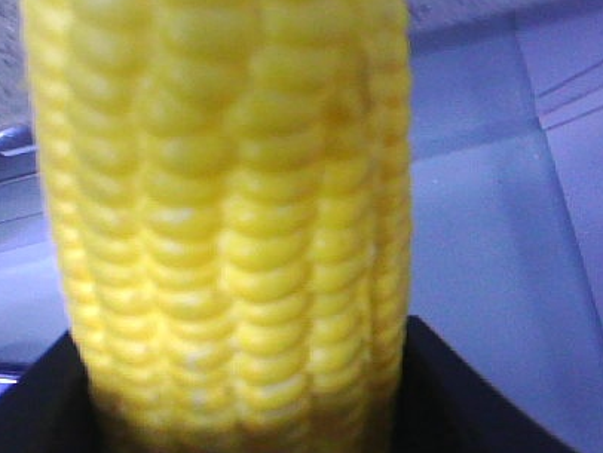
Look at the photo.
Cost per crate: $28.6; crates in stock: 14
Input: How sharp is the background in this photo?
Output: Soft and somewhat blurry
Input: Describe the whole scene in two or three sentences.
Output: A yellow corn cob stands out close to the camera, with its rows of kernels clearly visible. Dark, blurry shapes that may be gripper fingers are at the bottom on either side of it. Behind it is a bluish-grey, smooth surface, with a speckled area along the top.
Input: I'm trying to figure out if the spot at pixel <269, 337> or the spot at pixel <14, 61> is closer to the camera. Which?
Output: the spot at pixel <269, 337>
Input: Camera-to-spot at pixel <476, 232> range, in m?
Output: 1.161 meters
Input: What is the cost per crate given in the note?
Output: $28.6
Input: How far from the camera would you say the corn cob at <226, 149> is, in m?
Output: 0.075 meters
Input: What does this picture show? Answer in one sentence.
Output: It shows a close-up of a yellow corn cob in front of a bluish-grey background, with dark blurry shapes at the bottom.
